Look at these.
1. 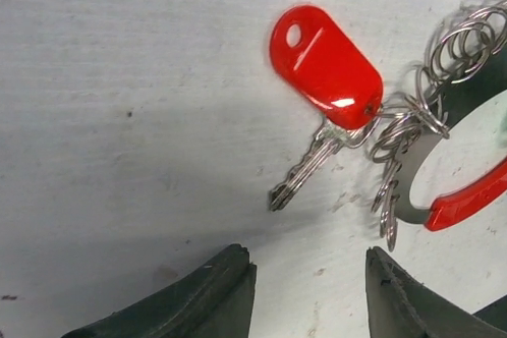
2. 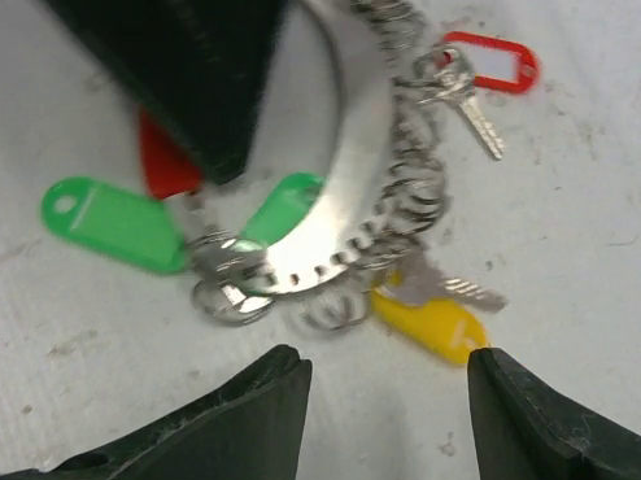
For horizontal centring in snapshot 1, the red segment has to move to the left.
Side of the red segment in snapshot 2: left.
